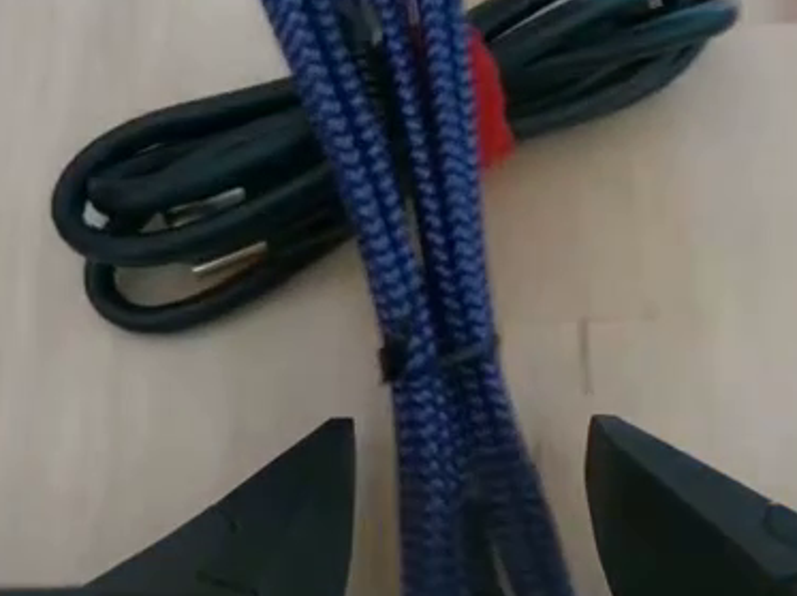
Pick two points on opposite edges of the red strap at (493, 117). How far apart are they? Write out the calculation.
Physical size: about 1.8 cm
Opposite edges: (488, 50), (497, 161)
Size in pixels = sqrt((497 - 488)^2 + (161 - 50)^2) = 111 px
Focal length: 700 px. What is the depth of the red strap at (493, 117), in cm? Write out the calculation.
Distance from the camera = focal length * physical size / size in pixels = 700 * 1.8 / 111 = 11.4 cm
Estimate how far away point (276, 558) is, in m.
0.063
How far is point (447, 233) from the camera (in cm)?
10.4
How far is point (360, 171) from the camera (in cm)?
10.2
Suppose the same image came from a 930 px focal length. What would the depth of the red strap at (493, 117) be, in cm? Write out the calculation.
Distance from the camera = focal length * physical size / size in pixels = 930 * 1.8 / 111 = 15.1 cm
